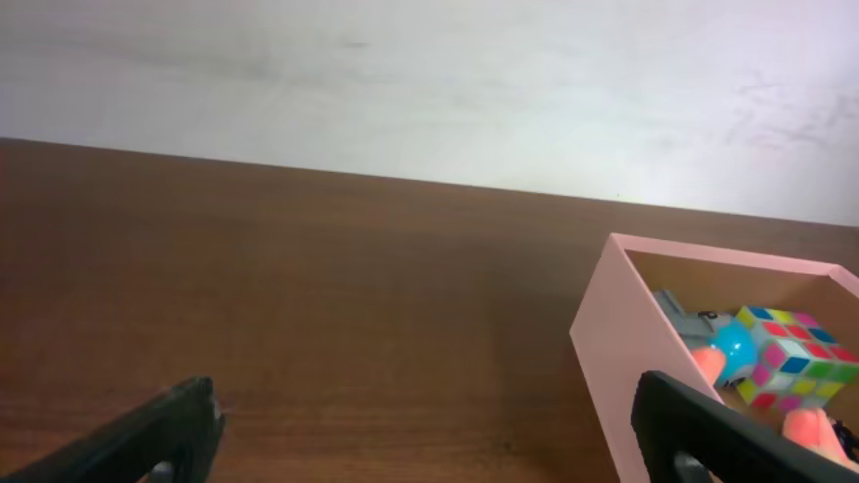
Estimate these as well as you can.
Query: Tell me the gap between the fingertips and the colour cube seen at <807, 366>. (in centimetres) Answer in JSON.
Result: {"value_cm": 35.5}
